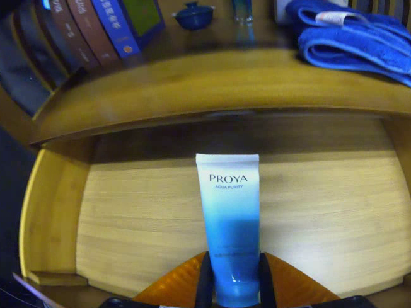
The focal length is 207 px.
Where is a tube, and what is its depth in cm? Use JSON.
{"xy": [230, 222], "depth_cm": 12.6}
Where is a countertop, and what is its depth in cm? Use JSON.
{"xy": [207, 81], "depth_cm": 17.5}
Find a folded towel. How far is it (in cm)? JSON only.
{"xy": [358, 40], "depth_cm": 12.5}
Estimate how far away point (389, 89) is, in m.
0.15
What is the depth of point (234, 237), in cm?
12.6
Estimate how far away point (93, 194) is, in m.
0.27
